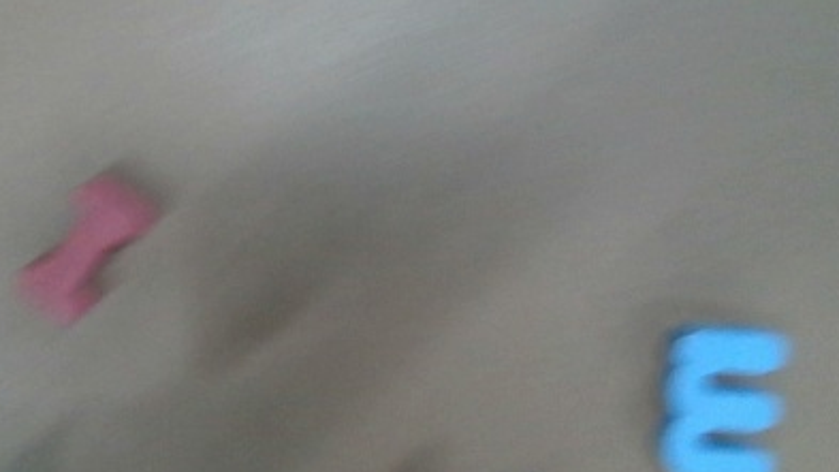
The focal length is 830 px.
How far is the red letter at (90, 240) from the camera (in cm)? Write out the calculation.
True size ≈ 3.9 cm
Edge pixels: (41, 309), (135, 179)
Apparent size = √((135 − 41)² + (309 − 179)²) = 160 px
Distance = focal length × true size / apparent size = 830 × 3.9 / 160 = 20.2 cm
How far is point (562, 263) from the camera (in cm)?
19.9
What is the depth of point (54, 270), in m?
0.197
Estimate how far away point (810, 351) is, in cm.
20.0
